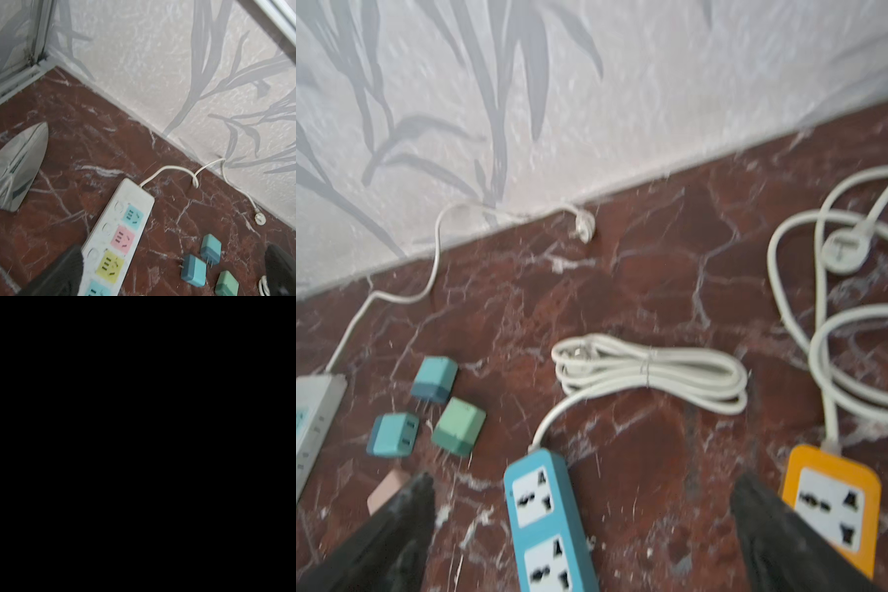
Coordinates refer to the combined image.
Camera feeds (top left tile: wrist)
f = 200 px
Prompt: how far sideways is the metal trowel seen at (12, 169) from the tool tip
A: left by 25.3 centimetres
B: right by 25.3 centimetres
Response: A

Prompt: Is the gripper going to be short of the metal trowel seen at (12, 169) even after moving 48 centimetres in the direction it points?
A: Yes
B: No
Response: B

